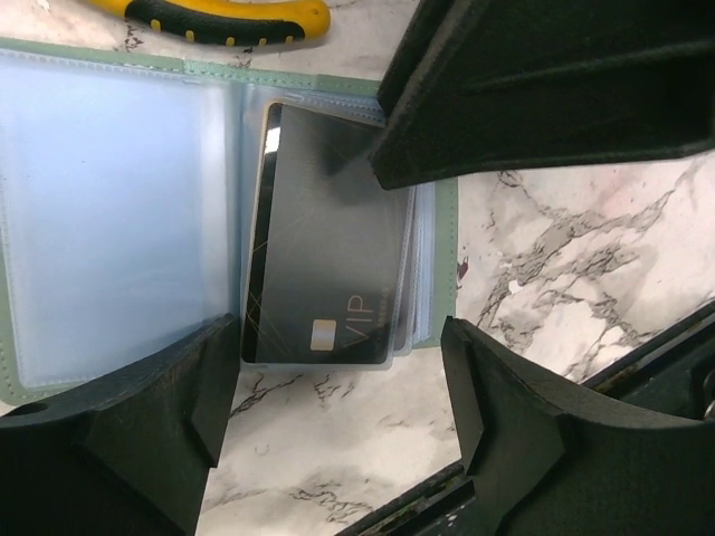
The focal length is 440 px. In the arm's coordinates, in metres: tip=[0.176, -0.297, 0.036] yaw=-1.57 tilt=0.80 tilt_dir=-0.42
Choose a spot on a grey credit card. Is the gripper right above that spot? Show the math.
Grey credit card: at (331, 229)
Where the gripper would land: (333, 322)
Gap right in the image ≈ -0.001 m
Gap up in the image ≈ 0.033 m
Image right, in the arm's axes = (cos(yaw), sin(yaw)) = (cos(-1.57), sin(-1.57)) = (0.001, -1.000)
Image up, in the arm's axes = (-sin(yaw), cos(yaw)) = (1.000, 0.001)
Move = gap right × image right + gap up × image up = -0.001 × (0.001, -1.000) + 0.033 × (1.000, 0.001) = (0.033, 0.001) m
Target = tip + move = (0.176, -0.297) + (0.033, 0.001) = (0.209, -0.296) m
Length of the move = √(0.033² + 0.001²) = 0.033 m
Lined up (within 0.02 m)? 0.033 ≥ 0.02, so no
